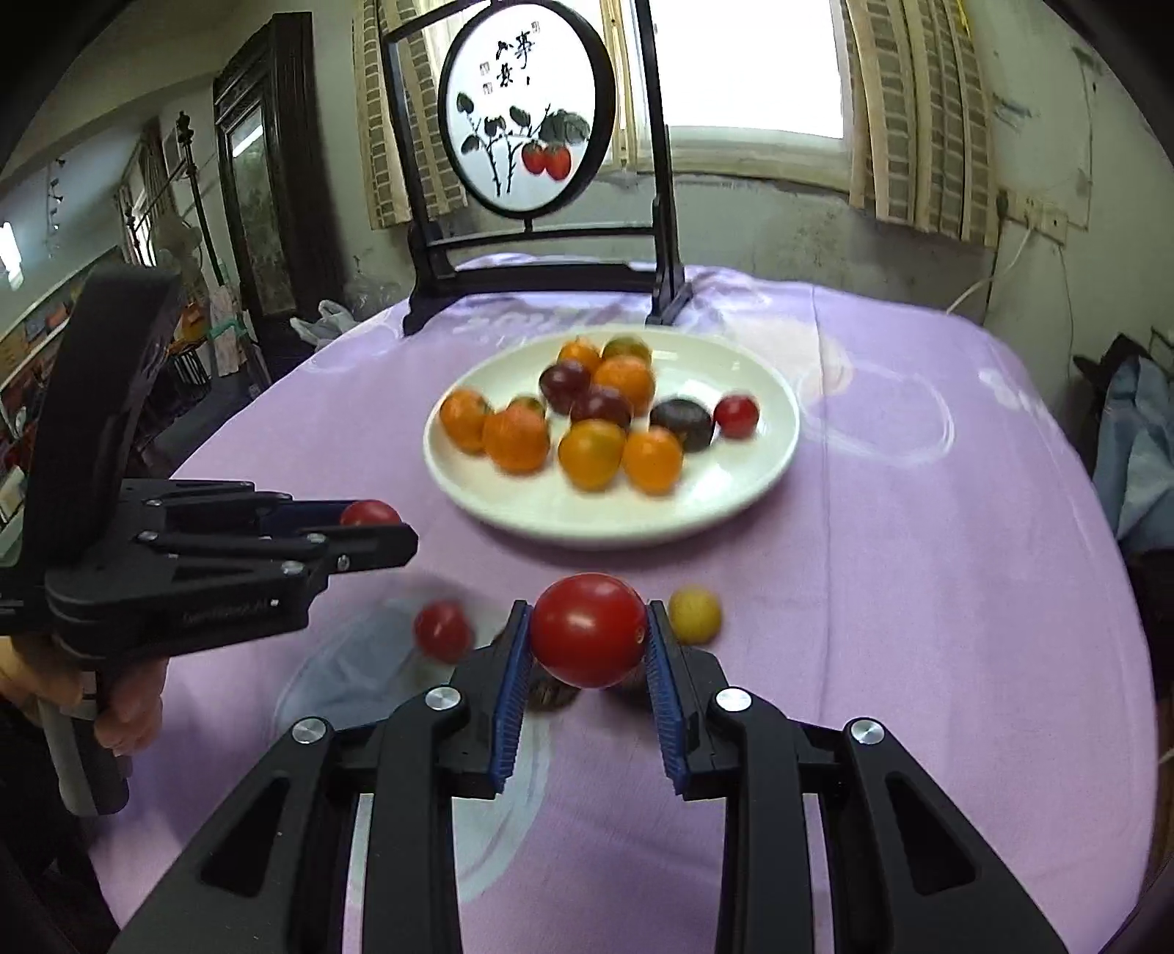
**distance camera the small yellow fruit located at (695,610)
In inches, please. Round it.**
Roughly 8 in from the viewpoint.

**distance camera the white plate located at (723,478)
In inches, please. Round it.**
Roughly 11 in from the viewpoint.

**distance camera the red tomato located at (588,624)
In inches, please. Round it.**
Roughly 4 in from the viewpoint.

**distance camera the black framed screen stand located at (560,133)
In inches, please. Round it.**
Roughly 14 in from the viewpoint.

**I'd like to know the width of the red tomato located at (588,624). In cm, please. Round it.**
That'd be about 3 cm.

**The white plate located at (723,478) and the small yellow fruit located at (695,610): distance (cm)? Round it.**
Estimated: 11 cm.

